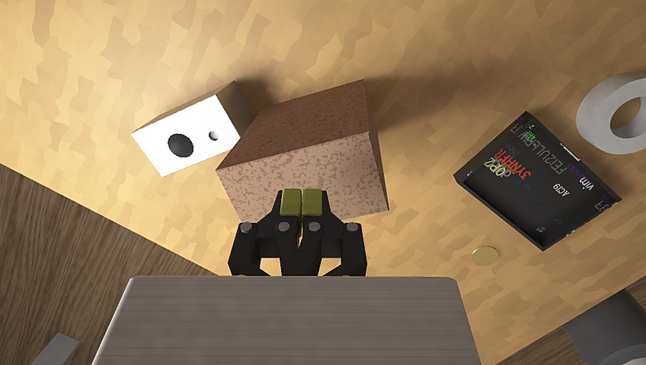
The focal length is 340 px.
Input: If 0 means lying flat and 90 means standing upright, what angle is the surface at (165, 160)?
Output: 0 deg.
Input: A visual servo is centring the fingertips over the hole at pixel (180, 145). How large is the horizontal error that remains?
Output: 4 inches.
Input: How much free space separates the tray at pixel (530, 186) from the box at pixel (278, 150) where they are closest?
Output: 3 inches.
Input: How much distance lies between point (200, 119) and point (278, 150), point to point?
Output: 4 inches.
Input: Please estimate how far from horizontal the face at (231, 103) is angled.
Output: 90 deg.
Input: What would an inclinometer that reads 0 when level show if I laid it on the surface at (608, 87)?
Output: 90 deg.
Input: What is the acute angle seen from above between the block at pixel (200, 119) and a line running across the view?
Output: 24 deg.
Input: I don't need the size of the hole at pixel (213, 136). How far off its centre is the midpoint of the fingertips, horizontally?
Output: 3 inches.
